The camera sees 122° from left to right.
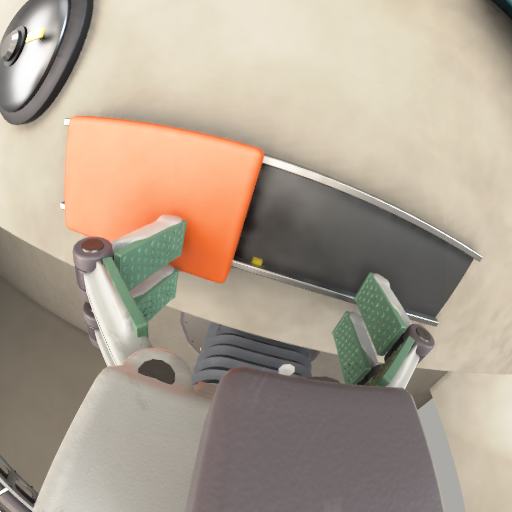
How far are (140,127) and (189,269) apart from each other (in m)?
0.08

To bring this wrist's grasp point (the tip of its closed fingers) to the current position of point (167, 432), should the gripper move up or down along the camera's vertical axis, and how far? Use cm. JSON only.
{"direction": "down", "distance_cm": 1.7}

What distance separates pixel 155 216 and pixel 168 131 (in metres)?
0.04

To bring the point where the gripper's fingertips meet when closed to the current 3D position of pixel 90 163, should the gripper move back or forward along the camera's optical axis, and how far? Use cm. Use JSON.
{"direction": "back", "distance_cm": 2.8}

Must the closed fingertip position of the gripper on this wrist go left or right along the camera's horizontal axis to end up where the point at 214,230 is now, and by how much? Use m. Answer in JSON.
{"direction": "left", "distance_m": 0.025}

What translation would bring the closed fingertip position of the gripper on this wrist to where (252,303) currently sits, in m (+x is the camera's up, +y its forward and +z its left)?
(-0.020, 0.039, 0.007)

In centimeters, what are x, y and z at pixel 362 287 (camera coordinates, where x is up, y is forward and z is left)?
(-1.8, 13.0, -6.2)

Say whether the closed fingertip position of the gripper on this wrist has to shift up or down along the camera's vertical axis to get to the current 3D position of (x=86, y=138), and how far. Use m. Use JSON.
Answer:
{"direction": "up", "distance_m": 0.080}

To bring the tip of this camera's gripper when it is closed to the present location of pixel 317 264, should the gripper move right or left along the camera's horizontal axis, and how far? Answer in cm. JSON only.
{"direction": "right", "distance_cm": 3.5}

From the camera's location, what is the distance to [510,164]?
9.9 centimetres

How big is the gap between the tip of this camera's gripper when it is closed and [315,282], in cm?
3.9

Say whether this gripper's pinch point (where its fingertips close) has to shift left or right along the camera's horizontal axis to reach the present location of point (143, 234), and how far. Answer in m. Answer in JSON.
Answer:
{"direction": "left", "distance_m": 0.050}

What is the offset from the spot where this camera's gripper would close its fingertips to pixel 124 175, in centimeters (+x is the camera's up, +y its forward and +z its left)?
(5.7, -2.6, 7.4)

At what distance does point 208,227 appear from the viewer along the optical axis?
118mm

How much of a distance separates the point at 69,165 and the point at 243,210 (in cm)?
11.2

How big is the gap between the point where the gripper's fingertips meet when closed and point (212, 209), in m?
0.05

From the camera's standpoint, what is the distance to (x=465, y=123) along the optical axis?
3.82 inches

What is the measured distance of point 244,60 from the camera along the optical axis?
0.336 feet

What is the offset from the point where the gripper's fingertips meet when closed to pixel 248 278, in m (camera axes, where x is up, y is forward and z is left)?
(-0.001, 0.029, 0.010)

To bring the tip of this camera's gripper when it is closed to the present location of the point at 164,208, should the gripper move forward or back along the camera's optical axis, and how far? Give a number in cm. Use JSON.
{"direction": "back", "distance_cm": 2.0}
